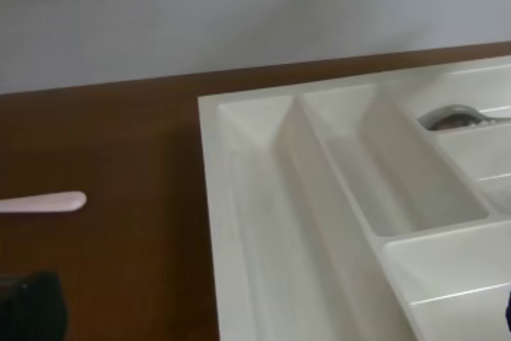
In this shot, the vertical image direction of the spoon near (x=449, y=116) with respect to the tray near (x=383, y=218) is up.
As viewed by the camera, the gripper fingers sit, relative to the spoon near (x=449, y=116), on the left.
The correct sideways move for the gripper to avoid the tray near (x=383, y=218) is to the left.
